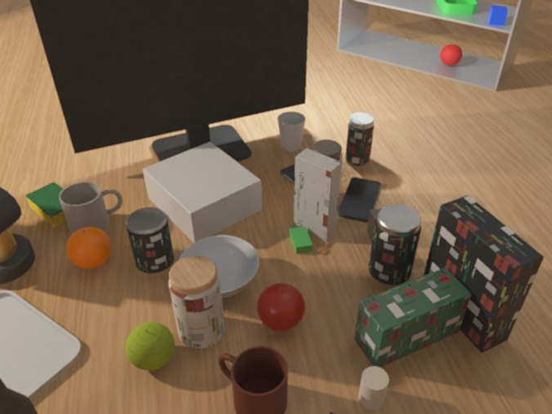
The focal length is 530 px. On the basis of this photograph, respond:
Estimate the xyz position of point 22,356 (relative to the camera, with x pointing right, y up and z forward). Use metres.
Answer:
(-0.409, -0.243, 0.879)

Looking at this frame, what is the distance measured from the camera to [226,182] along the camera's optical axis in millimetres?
1109

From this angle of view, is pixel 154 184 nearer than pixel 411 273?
No

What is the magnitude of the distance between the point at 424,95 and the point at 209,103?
0.683 m

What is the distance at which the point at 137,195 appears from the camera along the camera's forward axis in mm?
1211

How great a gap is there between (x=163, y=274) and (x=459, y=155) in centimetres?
79.1

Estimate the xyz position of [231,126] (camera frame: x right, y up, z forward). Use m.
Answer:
(-0.119, 0.213, 1.421)

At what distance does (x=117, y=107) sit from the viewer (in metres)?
1.189

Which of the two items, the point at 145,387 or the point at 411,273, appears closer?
the point at 145,387

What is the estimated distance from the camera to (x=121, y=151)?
53.08 inches

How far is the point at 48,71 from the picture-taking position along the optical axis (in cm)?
169.8

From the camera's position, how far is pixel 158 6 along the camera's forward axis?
1097mm

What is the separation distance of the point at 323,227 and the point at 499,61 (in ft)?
3.584

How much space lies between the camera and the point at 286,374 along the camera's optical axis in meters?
0.752

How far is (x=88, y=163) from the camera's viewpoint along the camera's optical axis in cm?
131.0

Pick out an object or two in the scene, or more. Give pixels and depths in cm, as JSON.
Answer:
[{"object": "can", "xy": [150, 240], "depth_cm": 96.5}, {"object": "sponge", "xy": [48, 204], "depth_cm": 113.3}, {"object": "box", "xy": [203, 190], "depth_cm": 108.8}, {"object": "jar", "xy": [360, 139], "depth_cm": 124.1}]

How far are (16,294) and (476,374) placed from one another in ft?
2.642

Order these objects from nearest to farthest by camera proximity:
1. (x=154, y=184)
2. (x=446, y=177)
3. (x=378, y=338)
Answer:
1. (x=378, y=338)
2. (x=154, y=184)
3. (x=446, y=177)
